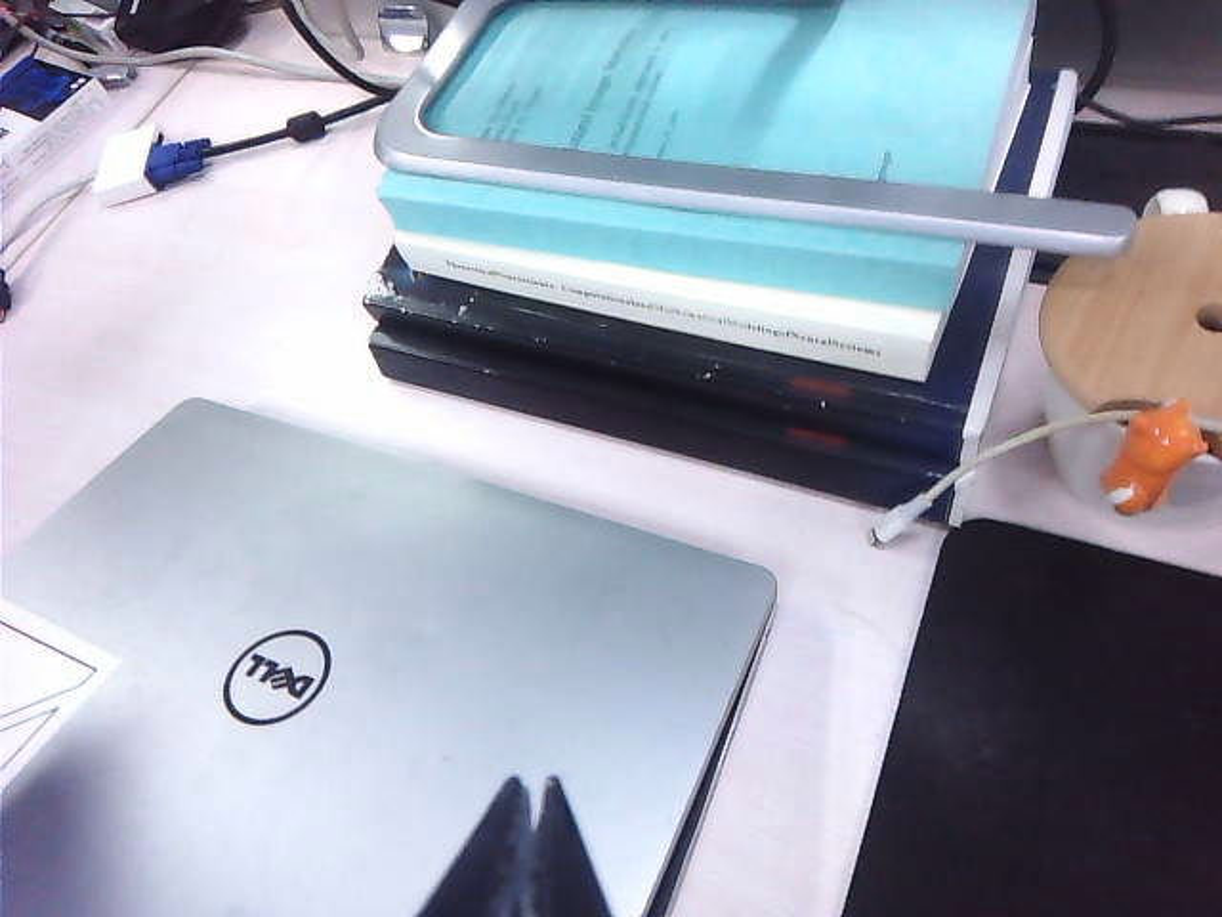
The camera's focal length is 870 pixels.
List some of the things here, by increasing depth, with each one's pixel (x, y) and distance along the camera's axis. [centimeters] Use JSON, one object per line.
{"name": "orange fox figurine", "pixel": [1158, 444], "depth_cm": 26.5}
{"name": "round wooden lid", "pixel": [1144, 323], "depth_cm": 29.9}
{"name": "black mouse pad", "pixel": [1054, 749], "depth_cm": 30.7}
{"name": "white mug", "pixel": [1081, 457], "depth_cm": 32.7}
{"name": "turquoise book", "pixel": [869, 90], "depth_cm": 36.1}
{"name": "silver Dell laptop", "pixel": [337, 658], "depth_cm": 36.4}
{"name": "black book", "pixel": [760, 442], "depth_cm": 37.4}
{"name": "white paper sheet", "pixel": [48, 673], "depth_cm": 38.5}

